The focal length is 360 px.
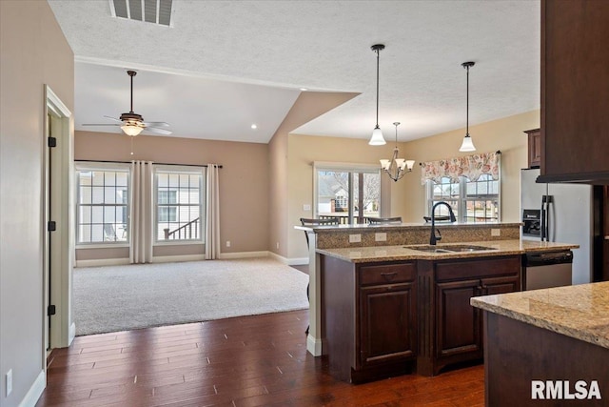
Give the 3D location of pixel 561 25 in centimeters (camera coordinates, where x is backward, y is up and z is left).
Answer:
(-113, 56, -80)

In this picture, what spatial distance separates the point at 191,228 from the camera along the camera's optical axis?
8.38m

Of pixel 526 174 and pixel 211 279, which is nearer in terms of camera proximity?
pixel 526 174

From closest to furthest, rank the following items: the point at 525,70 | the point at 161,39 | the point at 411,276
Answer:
1. the point at 411,276
2. the point at 161,39
3. the point at 525,70

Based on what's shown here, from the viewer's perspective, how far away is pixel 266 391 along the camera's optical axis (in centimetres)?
253

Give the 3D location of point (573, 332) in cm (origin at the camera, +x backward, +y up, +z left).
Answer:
(-111, -39, -82)

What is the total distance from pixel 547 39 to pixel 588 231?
162 inches

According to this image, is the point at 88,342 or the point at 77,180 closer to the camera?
the point at 88,342

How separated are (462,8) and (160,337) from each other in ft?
12.7

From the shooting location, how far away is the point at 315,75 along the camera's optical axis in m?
4.18

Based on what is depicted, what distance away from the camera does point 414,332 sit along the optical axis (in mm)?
2707

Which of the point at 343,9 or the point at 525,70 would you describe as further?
the point at 525,70

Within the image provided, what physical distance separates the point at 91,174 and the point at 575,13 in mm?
8391

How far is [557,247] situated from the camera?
3.08 meters

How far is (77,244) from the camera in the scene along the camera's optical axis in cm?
743

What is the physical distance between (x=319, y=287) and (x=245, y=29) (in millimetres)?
2266

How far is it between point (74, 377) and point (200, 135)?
241 inches

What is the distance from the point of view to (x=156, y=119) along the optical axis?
291 inches

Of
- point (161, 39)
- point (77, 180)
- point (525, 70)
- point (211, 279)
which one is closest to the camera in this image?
point (161, 39)

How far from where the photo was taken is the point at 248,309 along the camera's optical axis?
14.6 feet

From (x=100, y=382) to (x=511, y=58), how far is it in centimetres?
461

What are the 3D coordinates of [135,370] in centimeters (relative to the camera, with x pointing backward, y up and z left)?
(-285, -131, 133)

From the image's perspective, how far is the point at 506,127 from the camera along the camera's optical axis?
5891 mm
